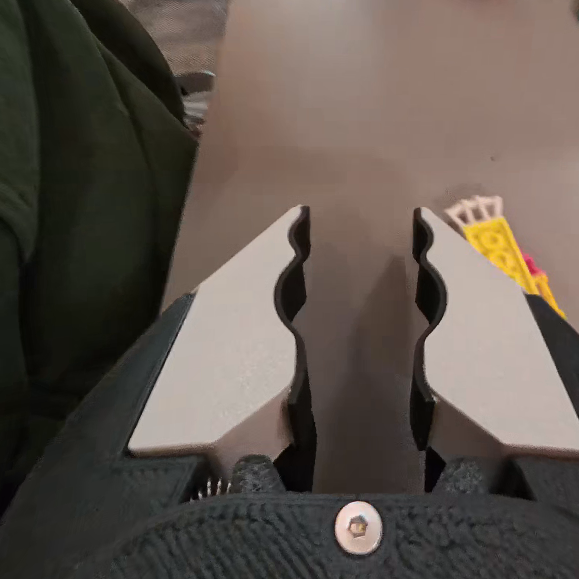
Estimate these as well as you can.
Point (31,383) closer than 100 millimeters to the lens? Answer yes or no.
no
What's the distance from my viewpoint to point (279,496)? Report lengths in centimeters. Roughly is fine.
6
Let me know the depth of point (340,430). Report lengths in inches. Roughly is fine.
6
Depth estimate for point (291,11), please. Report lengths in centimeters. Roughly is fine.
22
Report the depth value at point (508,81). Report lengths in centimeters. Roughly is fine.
16
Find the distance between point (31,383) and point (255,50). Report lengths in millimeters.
187
